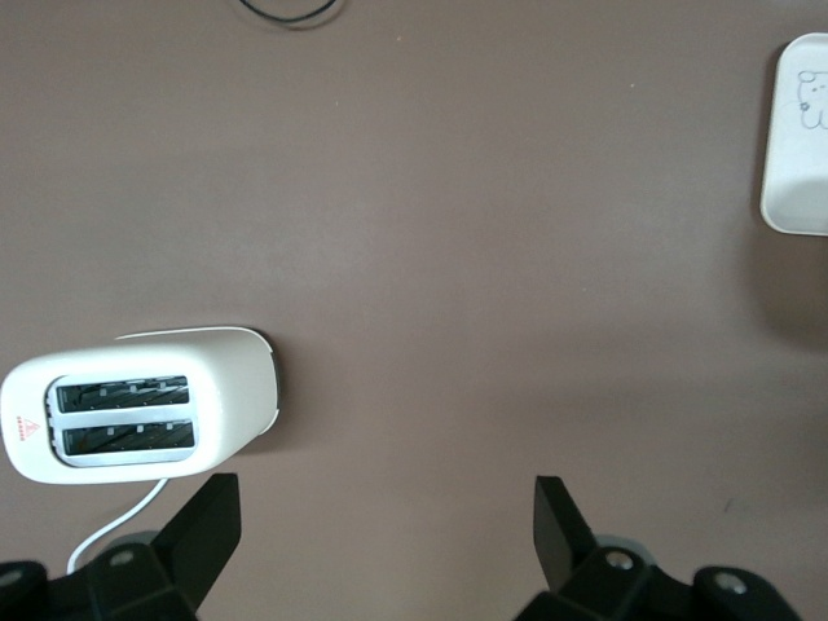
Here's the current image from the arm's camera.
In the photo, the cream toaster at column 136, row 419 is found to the left of the gripper.
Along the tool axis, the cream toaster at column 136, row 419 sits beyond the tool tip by 32.2cm.
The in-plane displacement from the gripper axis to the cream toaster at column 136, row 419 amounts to 26.8cm left and 6.9cm down.
